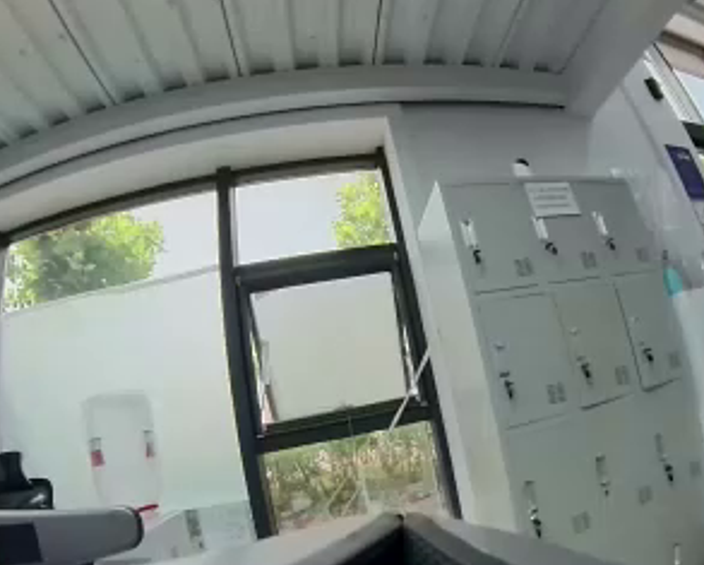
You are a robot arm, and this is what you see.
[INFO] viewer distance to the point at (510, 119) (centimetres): 202.8
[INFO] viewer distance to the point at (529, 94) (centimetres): 199.5
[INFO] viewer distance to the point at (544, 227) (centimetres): 124.5
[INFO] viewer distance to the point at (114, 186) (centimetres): 205.1
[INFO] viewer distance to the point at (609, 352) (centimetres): 107.4
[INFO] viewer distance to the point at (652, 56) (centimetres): 295.5
